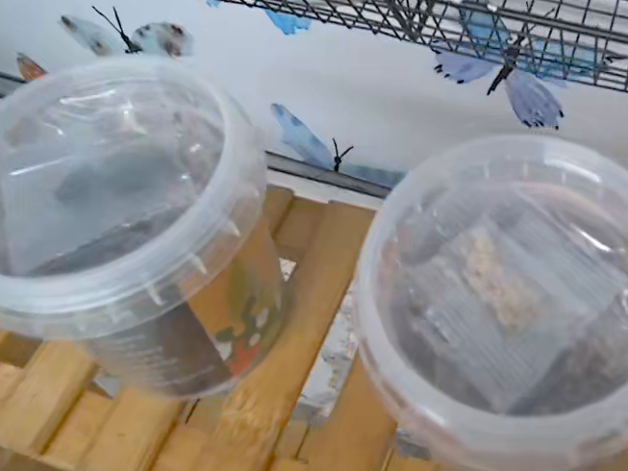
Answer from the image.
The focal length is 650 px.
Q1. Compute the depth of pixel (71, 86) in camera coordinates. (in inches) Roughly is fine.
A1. 7 inches.

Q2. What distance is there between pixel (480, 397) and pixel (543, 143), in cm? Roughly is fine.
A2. 6 centimeters.

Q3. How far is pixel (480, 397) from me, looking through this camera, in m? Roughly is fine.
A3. 0.12 meters.

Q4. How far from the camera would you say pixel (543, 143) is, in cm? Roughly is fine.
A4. 14 centimeters.

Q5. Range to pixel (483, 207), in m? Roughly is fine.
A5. 0.14 meters.

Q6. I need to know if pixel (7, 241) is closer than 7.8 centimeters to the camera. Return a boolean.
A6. False

